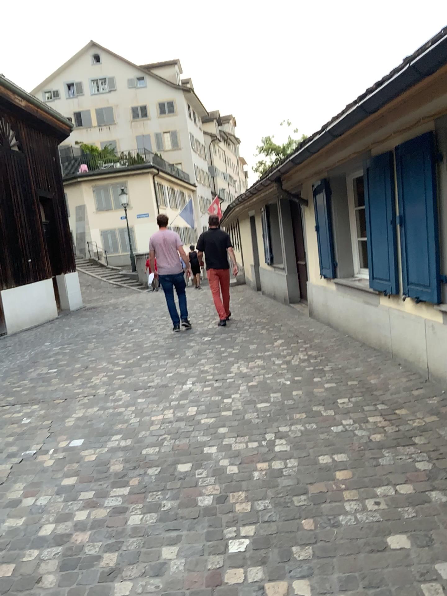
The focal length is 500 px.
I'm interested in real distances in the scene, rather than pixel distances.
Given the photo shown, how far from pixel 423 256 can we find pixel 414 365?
1003 millimetres

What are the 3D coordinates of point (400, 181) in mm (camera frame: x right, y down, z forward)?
(1441, -939, 4070)

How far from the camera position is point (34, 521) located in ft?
8.67

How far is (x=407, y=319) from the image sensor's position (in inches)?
173

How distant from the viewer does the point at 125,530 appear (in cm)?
246

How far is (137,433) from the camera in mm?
3656

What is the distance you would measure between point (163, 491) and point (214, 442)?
633 millimetres

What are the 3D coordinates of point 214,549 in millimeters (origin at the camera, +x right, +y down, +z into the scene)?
(-46, 1144, 2246)

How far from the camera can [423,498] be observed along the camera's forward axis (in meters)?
2.44

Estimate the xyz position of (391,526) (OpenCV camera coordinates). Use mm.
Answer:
(755, 1041, 2252)

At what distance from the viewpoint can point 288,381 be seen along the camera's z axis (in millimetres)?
4434

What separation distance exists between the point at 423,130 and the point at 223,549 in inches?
118

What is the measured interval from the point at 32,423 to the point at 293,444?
223cm

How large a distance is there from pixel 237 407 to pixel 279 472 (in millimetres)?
1131

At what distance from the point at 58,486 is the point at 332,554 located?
1.69 meters

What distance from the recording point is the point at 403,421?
330cm

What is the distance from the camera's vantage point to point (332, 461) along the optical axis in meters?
2.89

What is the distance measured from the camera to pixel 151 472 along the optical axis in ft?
9.91
